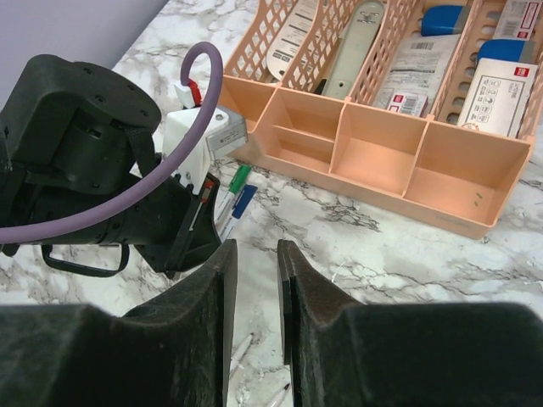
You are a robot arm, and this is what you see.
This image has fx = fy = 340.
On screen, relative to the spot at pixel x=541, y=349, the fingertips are higher.
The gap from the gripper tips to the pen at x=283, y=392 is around 9.7 inches.
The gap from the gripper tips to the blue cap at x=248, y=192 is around 11.0 inches.
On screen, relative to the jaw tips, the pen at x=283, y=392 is lower.
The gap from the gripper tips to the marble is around 9.5 inches.
